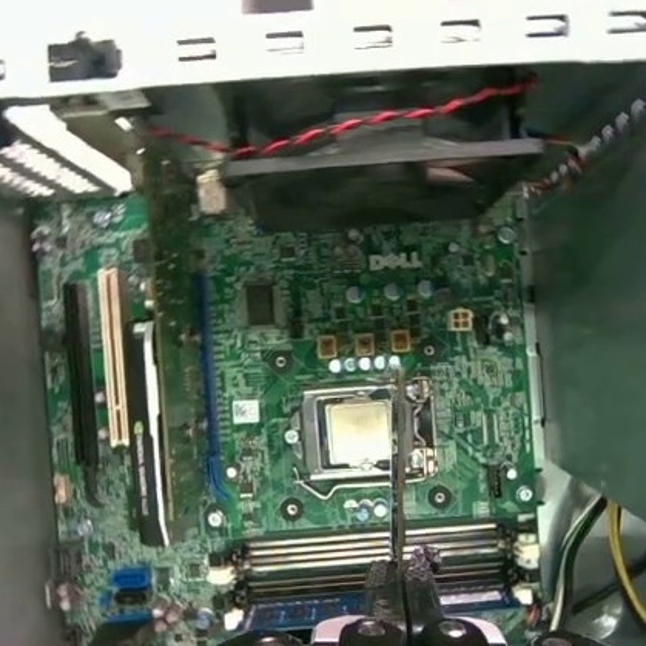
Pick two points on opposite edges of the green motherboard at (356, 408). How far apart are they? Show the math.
Physical size ≈ 24.3 cm
Endpoints: (51, 426), (529, 398)
Size in pixels = √((529 − 51)² + (426 − 398)²) = 479 px
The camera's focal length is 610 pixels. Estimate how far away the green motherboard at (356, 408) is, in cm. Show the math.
Depth = focal length × physical size ÷ size in pixels = 610 × 24.3 ÷ 479 = 30.9 cm
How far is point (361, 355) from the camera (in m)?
0.304
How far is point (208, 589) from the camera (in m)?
0.309
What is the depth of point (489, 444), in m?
0.312
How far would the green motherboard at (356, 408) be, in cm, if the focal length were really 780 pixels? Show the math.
Depth = focal length × physical size ÷ size in pixels = 780 × 24.3 ÷ 479 = 39.6 cm
